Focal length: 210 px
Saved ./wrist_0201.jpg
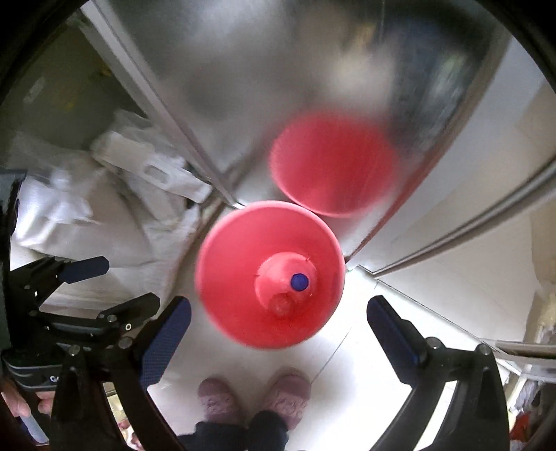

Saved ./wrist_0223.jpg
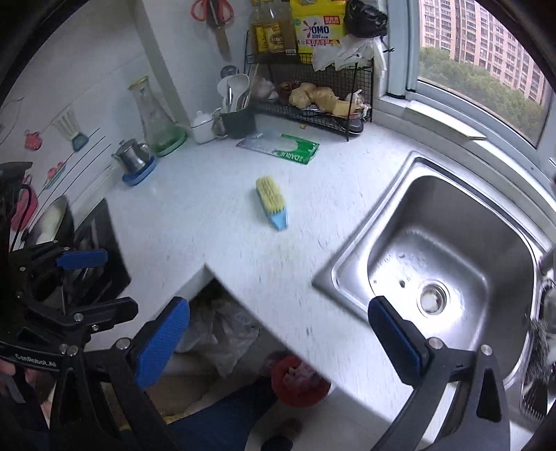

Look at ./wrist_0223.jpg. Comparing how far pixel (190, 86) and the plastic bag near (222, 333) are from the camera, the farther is the plastic bag near (222, 333).
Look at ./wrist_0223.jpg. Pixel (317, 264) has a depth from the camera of 10.9 inches.
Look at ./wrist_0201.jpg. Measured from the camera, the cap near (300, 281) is 17.7 inches away.
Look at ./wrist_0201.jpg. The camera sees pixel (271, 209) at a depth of 11.1 inches.
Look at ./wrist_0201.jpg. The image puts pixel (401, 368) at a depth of 2.6 inches.
